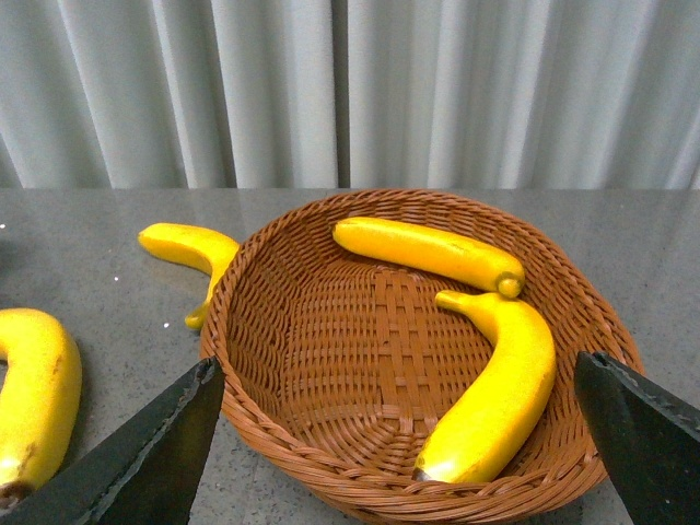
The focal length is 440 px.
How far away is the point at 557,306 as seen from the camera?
0.313 m

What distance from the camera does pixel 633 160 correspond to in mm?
648

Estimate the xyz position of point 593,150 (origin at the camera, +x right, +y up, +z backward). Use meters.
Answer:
(0.354, 0.171, -0.630)

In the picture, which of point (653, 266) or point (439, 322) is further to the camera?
point (653, 266)

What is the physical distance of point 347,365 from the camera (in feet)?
1.019

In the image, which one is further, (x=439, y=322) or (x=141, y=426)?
(x=439, y=322)

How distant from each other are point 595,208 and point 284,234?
44.6cm

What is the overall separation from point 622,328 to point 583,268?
0.684ft

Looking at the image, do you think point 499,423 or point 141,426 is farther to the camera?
point 499,423

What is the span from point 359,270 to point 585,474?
10.62 inches

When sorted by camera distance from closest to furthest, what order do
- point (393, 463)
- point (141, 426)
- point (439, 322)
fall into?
point (141, 426)
point (393, 463)
point (439, 322)

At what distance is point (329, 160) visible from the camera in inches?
25.53

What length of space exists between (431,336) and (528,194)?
1.299 feet

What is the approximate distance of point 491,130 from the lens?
633 millimetres

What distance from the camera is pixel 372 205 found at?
0.436m

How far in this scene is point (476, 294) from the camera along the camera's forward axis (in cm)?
38.3

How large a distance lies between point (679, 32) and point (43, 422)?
78.9 centimetres

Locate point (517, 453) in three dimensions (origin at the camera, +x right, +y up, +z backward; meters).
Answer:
(0.094, -0.105, -0.243)

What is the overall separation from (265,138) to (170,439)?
61.8cm

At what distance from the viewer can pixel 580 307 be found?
11.39 inches

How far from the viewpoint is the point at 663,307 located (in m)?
0.389

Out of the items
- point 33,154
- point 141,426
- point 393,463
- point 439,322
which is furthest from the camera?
point 33,154

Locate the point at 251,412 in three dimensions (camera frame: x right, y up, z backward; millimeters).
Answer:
(-47, -69, -207)
